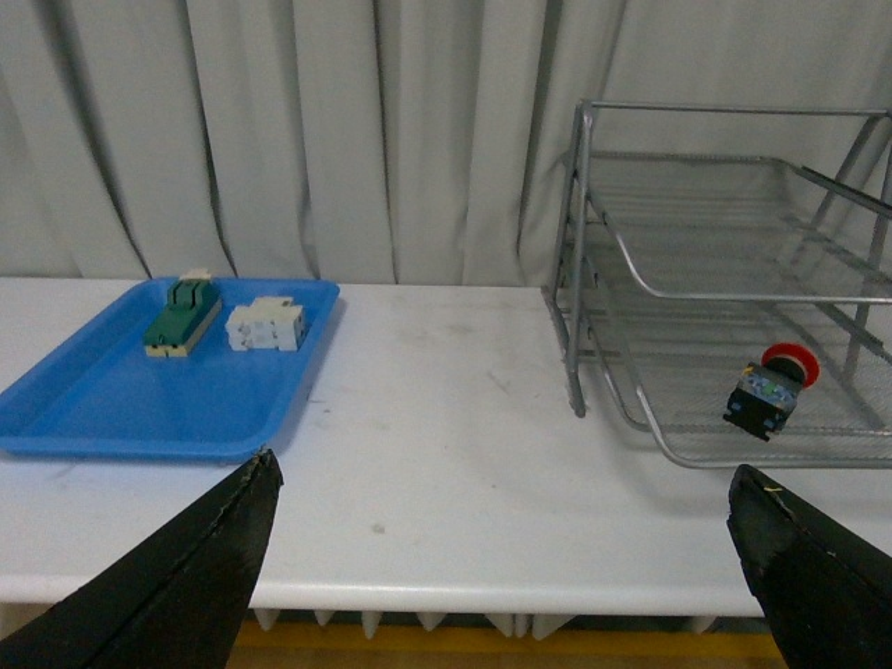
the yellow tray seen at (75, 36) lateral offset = not in frame
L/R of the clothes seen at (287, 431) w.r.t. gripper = no clothes in this image
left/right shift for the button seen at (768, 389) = right by 21.0 cm
